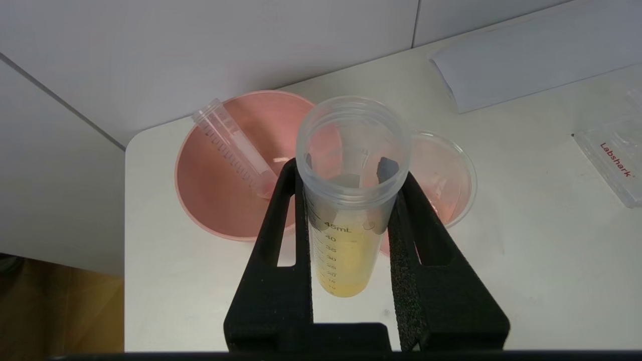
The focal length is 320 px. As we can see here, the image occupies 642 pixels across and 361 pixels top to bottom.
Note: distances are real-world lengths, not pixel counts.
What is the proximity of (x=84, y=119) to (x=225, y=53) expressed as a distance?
0.185 m

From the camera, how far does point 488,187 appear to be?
0.326m

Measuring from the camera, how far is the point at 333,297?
0.303 meters

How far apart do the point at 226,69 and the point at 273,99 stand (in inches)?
3.44

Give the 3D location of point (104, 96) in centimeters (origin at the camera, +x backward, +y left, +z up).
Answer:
(-35.1, 23.3, 9.0)

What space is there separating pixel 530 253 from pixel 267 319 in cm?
31.1

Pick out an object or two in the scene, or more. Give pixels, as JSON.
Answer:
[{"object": "clear tube", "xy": [235, 147]}]

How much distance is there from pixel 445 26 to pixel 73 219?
0.675m

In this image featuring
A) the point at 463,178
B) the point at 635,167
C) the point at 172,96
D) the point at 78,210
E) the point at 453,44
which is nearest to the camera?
the point at 463,178

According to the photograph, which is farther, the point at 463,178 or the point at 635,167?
the point at 635,167

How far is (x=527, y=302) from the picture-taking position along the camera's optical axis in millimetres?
279

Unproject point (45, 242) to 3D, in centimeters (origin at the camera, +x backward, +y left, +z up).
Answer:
(-63.4, 53.8, -12.8)

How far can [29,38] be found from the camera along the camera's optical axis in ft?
0.911

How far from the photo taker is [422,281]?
7.3cm

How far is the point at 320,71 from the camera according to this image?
411 mm

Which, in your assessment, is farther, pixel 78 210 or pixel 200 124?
pixel 78 210

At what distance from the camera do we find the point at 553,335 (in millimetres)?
267

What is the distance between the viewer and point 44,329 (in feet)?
3.652
